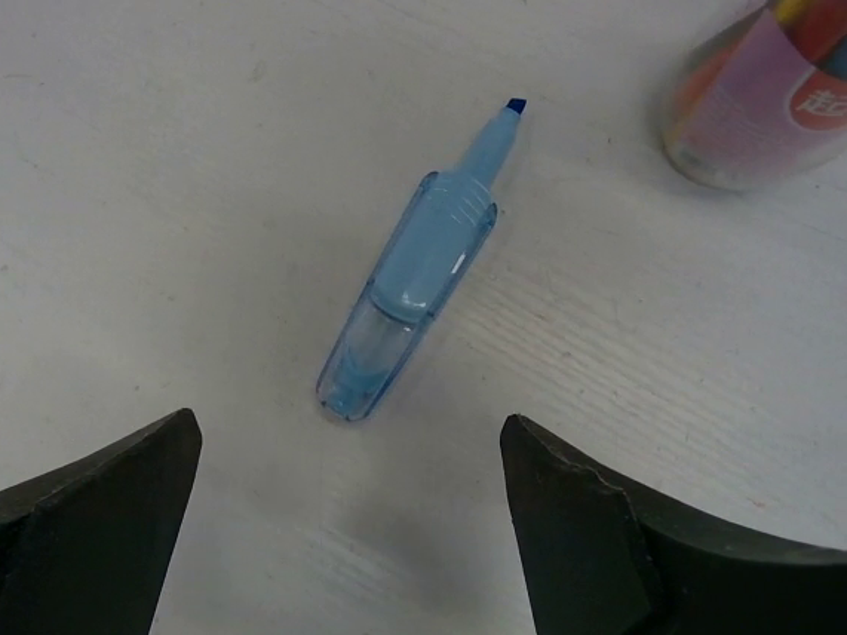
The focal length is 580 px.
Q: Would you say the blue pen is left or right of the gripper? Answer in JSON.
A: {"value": "right"}
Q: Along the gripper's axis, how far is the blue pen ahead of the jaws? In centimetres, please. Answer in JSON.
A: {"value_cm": 5.0}
